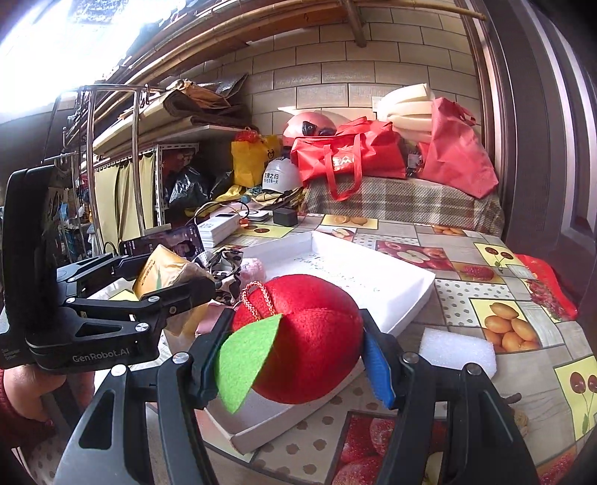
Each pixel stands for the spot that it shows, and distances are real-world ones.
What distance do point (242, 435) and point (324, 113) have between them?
1080 mm

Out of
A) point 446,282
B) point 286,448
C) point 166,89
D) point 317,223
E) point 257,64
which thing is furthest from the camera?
point 257,64

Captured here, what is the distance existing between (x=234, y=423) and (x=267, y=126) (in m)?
1.28

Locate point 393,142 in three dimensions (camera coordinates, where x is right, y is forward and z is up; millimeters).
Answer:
(336, 677, 381)

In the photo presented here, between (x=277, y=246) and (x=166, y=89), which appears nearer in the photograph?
(x=277, y=246)

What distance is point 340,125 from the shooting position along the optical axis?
0.85 meters

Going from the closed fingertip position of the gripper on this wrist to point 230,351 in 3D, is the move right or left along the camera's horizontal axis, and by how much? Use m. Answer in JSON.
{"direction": "left", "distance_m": 0.025}

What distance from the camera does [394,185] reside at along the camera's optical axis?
0.69m

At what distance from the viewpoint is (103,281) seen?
0.454 ft

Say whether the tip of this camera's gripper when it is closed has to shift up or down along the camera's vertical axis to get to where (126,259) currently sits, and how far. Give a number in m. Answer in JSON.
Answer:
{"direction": "up", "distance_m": 0.031}

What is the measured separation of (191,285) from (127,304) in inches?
1.74

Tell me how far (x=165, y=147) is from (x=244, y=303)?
1.19 m

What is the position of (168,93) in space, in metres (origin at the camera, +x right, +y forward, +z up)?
(-0.487, 0.622, 0.609)

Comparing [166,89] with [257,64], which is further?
[257,64]

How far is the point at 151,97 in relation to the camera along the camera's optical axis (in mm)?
702

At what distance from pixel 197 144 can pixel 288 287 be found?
132.2 cm

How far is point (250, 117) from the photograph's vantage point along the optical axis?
1125mm

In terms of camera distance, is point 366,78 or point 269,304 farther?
point 366,78

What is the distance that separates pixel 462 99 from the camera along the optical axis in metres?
0.68

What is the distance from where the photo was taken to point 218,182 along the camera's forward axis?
1.00 meters

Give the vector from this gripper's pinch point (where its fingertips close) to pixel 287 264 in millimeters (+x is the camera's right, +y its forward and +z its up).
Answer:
(-16, 262, 17)

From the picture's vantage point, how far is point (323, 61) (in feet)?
2.84

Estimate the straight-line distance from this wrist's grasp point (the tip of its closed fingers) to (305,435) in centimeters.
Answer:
9.8

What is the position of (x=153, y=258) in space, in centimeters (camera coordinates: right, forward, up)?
(-11.7, 16.4, -0.5)

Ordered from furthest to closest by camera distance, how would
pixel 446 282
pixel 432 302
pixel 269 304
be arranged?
1. pixel 446 282
2. pixel 432 302
3. pixel 269 304

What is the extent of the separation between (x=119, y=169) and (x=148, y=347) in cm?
156.2

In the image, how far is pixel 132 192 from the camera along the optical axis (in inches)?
42.28
